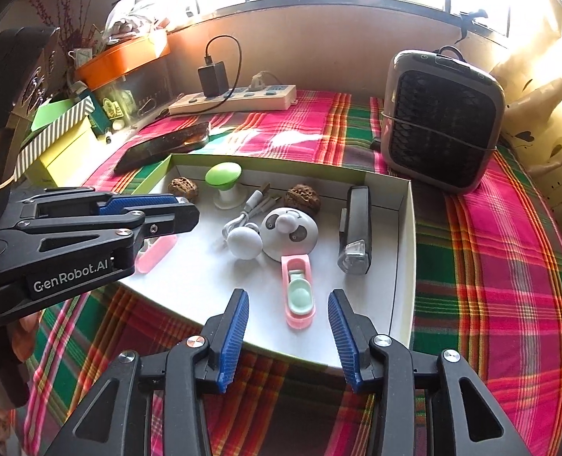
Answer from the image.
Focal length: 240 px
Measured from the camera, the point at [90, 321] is 15.2 centimeters away.
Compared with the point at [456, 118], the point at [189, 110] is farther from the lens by 25.8 centimeters.
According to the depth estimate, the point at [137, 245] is 9.9 centimeters from the camera.
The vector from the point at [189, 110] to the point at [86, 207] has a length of 36.7 centimeters.
